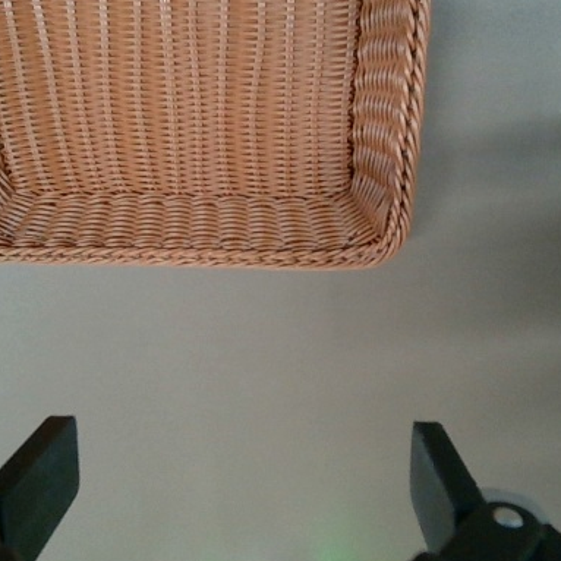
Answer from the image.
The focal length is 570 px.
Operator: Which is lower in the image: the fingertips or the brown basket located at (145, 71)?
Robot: the fingertips
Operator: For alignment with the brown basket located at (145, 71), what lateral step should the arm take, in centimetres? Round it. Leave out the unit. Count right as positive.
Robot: -9
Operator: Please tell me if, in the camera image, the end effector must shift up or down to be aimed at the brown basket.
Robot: up
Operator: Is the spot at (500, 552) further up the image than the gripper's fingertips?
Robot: no
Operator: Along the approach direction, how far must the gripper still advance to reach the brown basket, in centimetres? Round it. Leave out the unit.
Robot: 27
